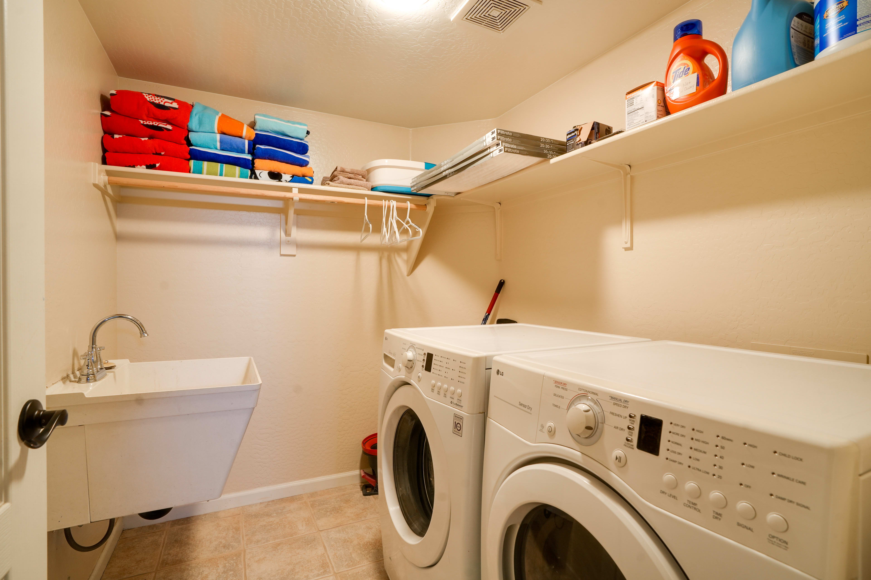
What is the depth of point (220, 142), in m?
1.852
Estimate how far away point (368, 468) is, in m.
2.254
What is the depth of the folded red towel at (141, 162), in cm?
173.1
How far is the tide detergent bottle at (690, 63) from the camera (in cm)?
111.4
